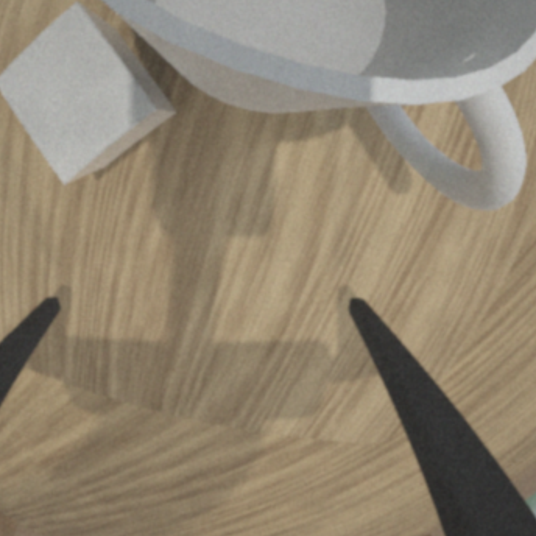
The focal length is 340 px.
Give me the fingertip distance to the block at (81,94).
7.9 cm
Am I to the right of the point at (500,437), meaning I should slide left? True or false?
false
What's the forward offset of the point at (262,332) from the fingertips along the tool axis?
1.5 cm
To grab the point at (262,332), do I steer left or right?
right
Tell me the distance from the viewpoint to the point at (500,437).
19.6 cm
